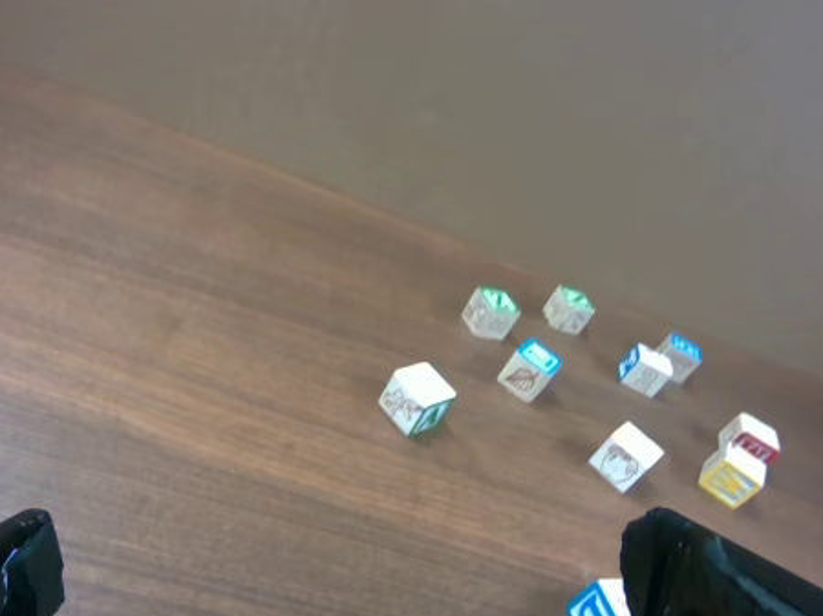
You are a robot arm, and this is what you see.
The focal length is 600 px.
lateral move to align with the plain white cube at (630, 454)	Right by 18.3cm.
TCP approach distance the plain white cube at (630, 454)	24.5cm.
